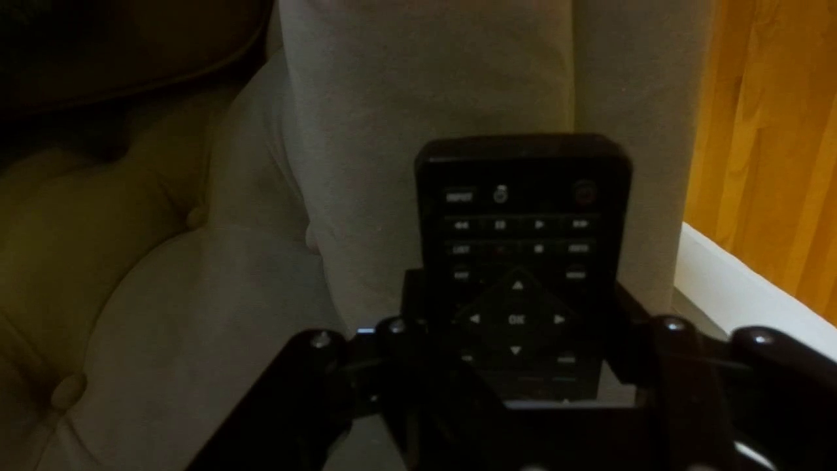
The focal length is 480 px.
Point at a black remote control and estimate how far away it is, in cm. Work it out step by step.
Pixel: (524, 193)
Edges: (424, 267), (616, 267)
Size in pixels = 616 − 424 = 192 px
True size ≈ 5.4 cm
Distance from the camera = focal length × true size ÷ size in pixels = 480 × 5.4 ÷ 192 = 13.5 cm
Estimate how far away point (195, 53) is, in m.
0.354
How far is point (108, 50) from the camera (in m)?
0.334
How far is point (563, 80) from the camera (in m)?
0.156
